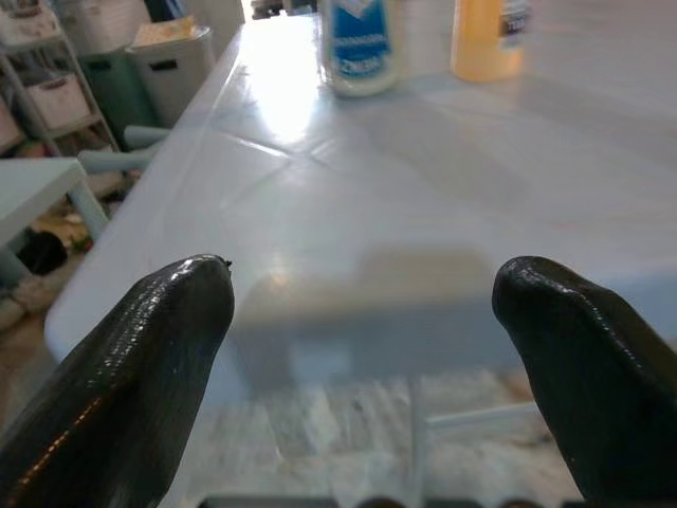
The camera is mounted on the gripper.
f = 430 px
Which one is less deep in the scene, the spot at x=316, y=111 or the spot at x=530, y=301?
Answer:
It's the spot at x=530, y=301.
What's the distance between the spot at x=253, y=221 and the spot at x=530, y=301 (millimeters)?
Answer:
Roughly 146mm.
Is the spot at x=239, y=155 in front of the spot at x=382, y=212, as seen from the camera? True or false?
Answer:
false
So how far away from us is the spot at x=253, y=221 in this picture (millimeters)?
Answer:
Its depth is about 207mm.
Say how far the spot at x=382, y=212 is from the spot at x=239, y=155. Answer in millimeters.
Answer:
117mm
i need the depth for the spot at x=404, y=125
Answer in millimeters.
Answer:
Approximately 276mm.
